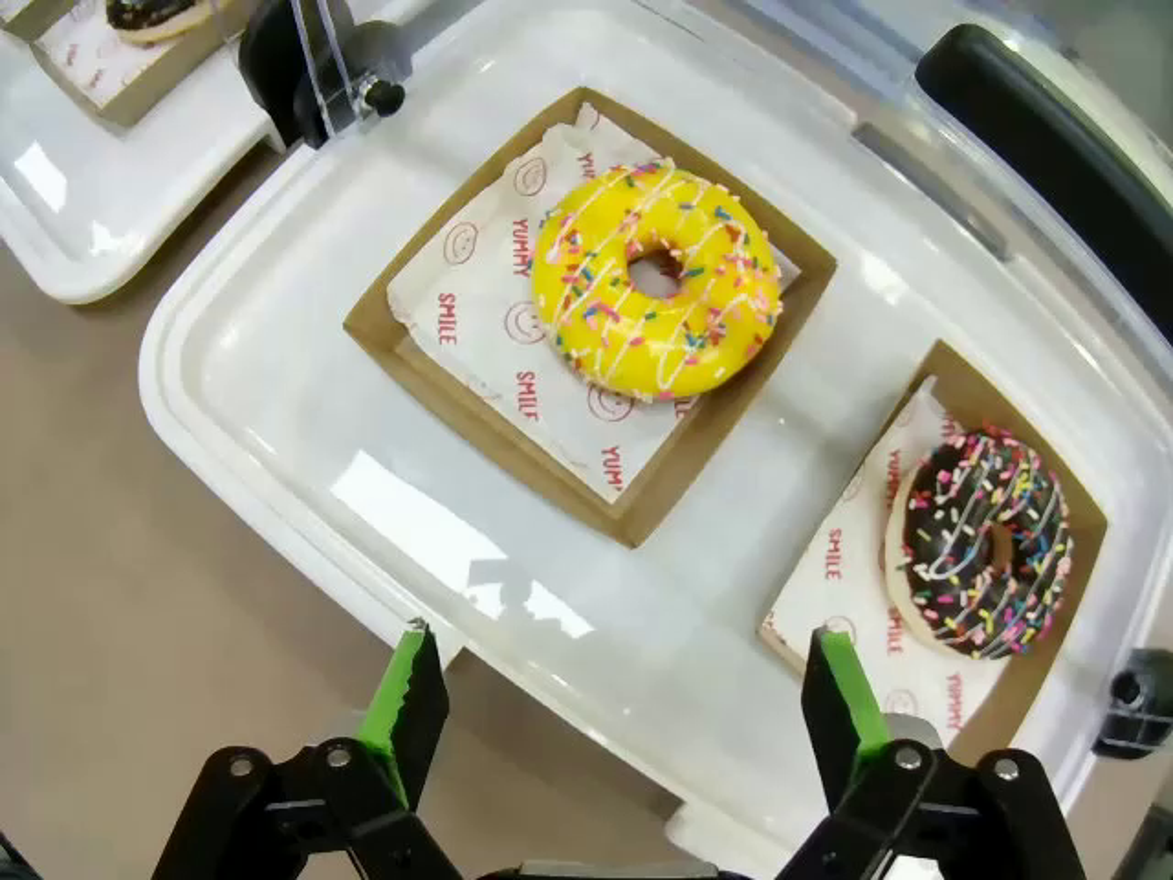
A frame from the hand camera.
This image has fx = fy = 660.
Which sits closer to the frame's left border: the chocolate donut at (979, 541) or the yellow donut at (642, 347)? The yellow donut
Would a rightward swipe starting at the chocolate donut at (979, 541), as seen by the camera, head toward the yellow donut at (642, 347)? No
